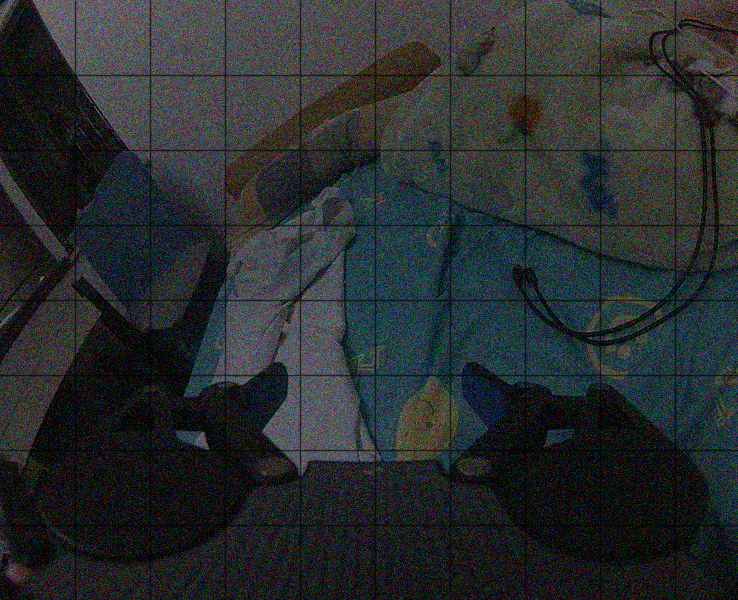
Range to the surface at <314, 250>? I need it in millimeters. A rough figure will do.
approximately 526 millimetres

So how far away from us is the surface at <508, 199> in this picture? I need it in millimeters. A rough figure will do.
approximately 346 millimetres

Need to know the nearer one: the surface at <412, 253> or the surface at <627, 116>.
the surface at <627, 116>

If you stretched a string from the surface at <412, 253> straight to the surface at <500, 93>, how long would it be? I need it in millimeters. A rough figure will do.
approximately 223 millimetres

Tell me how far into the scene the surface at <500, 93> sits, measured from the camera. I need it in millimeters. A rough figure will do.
approximately 300 millimetres

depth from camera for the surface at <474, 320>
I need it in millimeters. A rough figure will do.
approximately 306 millimetres

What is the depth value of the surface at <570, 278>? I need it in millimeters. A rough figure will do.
approximately 289 millimetres

